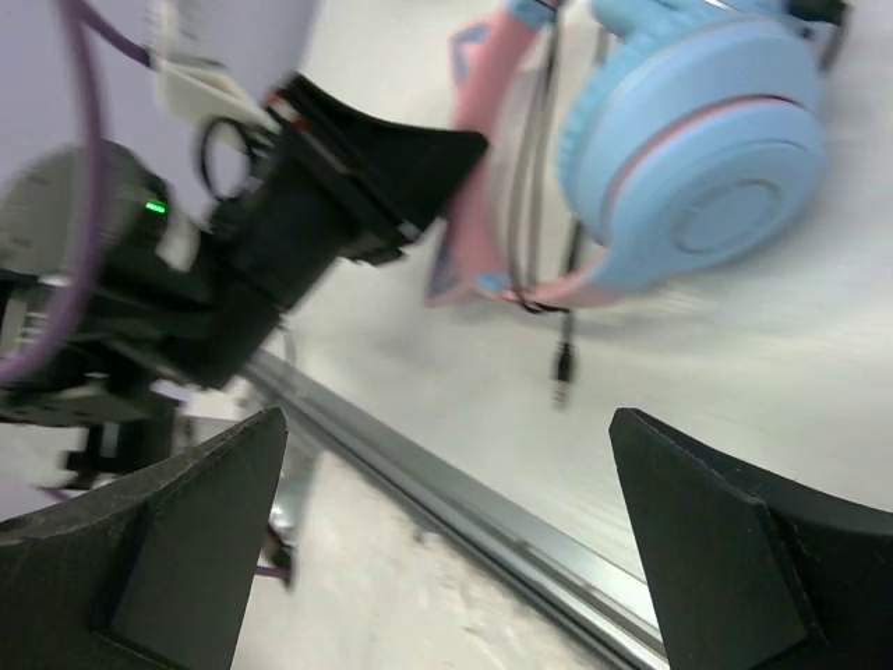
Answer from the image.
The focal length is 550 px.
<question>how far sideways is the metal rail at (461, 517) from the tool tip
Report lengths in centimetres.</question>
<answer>right: 0.7</answer>
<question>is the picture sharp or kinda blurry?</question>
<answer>it's fairly soft and blurry, especially toward the background.</answer>
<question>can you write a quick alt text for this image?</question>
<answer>a pair of blue and pink headphones with a black cable lies on a white surface near a black robotic device, with dark gripper fingers in front.</answer>
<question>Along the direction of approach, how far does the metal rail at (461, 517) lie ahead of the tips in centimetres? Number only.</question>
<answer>4.9</answer>
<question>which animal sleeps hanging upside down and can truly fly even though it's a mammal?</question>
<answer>that's the bat, the only mammal capable of true powered flight.</answer>
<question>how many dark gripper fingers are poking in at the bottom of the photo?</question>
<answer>two</answer>
